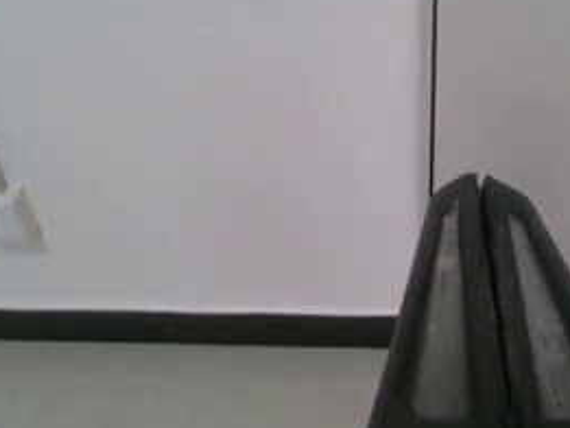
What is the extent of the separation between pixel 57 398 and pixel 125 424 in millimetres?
120

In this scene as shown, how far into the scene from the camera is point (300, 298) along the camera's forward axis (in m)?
1.073

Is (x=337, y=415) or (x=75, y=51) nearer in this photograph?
(x=75, y=51)

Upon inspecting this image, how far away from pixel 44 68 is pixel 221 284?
379 millimetres

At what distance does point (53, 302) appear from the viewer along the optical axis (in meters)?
1.155

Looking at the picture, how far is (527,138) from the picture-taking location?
0.513m

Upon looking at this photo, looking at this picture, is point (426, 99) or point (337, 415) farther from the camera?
point (337, 415)

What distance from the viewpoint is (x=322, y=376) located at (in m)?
1.082

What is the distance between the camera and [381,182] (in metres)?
0.909

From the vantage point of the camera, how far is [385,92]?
0.824 metres

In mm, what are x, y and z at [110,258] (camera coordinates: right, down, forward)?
(-239, 64, 1073)

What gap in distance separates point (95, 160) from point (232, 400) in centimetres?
39.3

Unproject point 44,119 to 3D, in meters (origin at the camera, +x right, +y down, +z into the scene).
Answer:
(-0.280, -0.114, 0.928)

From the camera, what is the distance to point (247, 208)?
38.26 inches

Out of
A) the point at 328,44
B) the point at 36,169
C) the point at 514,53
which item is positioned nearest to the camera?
the point at 514,53

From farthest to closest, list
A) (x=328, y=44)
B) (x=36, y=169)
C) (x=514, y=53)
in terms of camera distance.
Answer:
(x=36, y=169) → (x=328, y=44) → (x=514, y=53)

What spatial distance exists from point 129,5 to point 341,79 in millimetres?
237

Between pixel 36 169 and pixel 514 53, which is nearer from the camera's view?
pixel 514 53

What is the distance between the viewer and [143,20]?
0.819m

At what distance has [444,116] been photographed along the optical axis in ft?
1.661

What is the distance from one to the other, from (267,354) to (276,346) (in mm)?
20

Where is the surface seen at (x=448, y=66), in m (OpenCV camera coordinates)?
(0.112, -0.101, 0.480)

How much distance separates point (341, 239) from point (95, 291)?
0.389m
